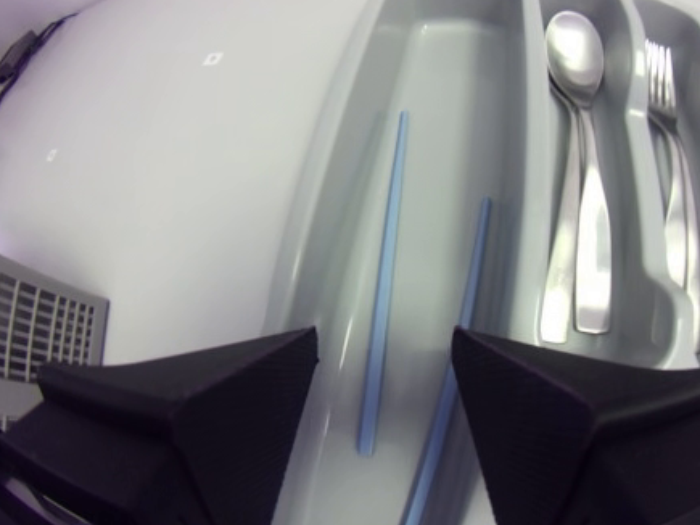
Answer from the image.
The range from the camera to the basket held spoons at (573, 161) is 15.6 centimetres.
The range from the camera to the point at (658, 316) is 10.0 centimetres.
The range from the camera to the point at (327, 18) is 24.7 centimetres.
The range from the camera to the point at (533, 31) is 13.2 centimetres.
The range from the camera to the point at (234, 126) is 22.7 centimetres.
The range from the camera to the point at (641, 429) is 4.0 centimetres.
